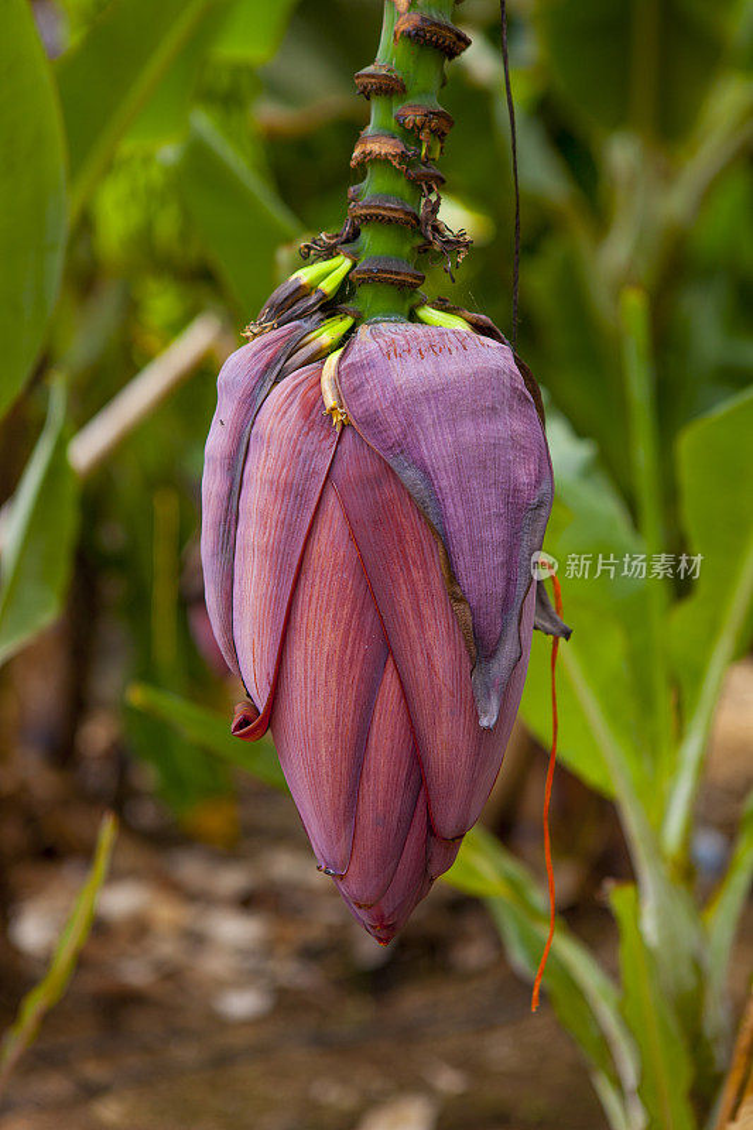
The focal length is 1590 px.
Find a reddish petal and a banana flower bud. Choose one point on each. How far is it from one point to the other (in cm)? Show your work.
Reddish petal: pixel (427, 637), depth ≈ 59.4 cm
Banana flower bud: pixel (380, 582), depth ≈ 59.7 cm
Difference across the image ≈ 2.7 cm
Depth difference = 59.7 − 59.4 = 0.3 cm
Total distance = √(difference across the image² + depth difference²) = √(2.7² + 0.3²) = 2.7 cm
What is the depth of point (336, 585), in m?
0.61
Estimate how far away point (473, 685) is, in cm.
58.3
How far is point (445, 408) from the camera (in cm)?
58.5
